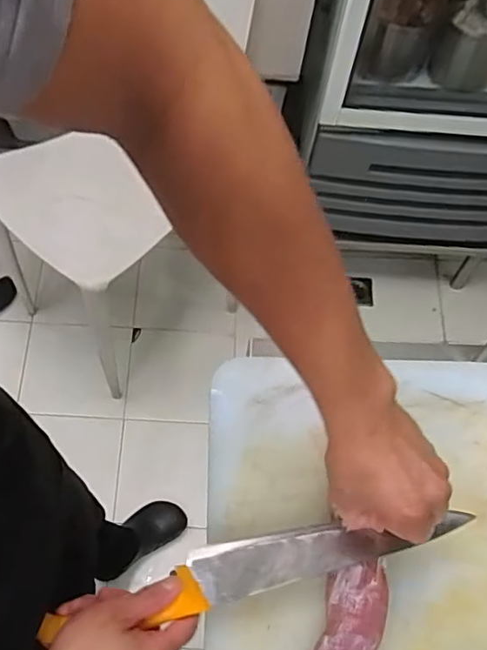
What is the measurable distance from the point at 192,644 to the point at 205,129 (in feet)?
3.749

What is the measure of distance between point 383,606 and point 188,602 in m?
0.159

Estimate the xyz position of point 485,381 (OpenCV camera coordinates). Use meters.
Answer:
(0.237, 0.069, 0.594)

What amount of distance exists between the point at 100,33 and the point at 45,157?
3.757ft

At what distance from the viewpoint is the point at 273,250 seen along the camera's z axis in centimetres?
32.6

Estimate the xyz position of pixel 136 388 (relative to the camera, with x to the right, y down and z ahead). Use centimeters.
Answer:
(-30.0, 18.9, 151.5)

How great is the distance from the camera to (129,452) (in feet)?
4.537

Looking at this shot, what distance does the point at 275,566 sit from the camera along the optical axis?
420 mm

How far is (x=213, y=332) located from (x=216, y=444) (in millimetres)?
1104

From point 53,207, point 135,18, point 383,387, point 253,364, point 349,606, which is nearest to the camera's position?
point 135,18

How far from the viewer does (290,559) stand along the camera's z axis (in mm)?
426

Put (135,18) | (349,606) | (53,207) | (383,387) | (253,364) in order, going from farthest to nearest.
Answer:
(53,207)
(253,364)
(349,606)
(383,387)
(135,18)

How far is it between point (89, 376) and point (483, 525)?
1.196 meters

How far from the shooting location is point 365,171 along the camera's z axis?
1.486m

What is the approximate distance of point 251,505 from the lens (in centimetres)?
49.2

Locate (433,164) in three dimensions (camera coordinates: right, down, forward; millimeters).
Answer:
(406, -311, 1468)

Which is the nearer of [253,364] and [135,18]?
[135,18]

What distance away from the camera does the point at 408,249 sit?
166.8cm

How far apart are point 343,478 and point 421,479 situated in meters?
0.051

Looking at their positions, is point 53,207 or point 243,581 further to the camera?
point 53,207

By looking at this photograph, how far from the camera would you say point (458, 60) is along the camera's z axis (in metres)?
1.442

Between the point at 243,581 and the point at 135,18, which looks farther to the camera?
the point at 243,581

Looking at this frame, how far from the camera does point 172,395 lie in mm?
1509
